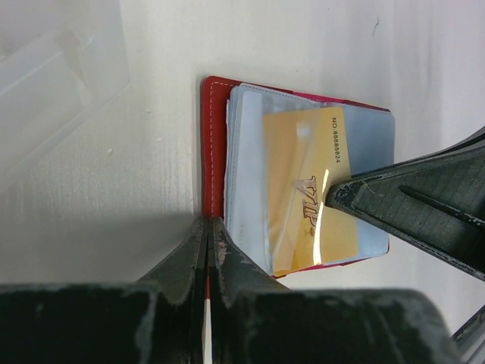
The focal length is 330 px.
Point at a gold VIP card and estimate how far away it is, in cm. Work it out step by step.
Location: (311, 229)
Edge pixels: (298, 111), (316, 264)
Span in pixels = sqrt((316 - 298)**2 + (264 - 111)**2) = 154 px
Actual span ~ 8.3 cm
Depth = focal length * actual span / span in pixels = 330 * 8.3 / 154 = 17.8 cm
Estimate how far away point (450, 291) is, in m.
0.368
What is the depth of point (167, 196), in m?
0.139
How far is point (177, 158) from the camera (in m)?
0.142
